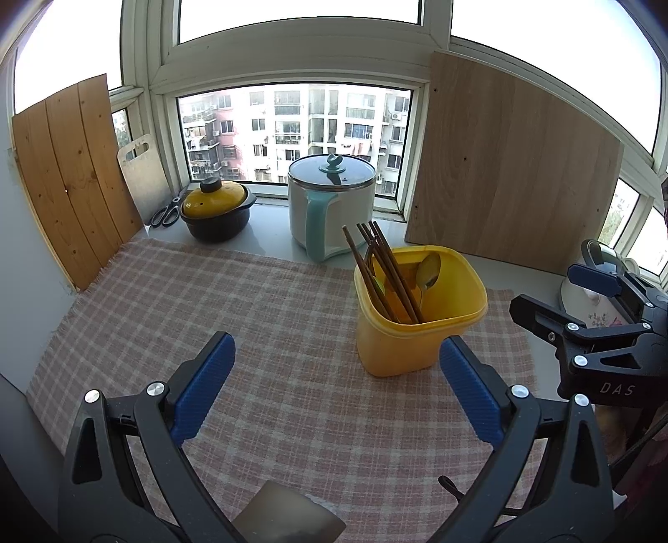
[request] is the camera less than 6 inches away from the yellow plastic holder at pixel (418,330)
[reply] Nope.
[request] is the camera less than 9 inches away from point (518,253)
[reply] Nope.
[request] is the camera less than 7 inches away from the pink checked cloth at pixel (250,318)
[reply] Nope.
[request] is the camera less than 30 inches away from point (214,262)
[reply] Yep.
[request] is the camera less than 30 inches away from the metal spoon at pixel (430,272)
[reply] Yep.
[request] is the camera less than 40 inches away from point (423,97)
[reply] Yep.
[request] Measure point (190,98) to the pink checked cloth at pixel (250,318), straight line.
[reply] ~24.7 inches.
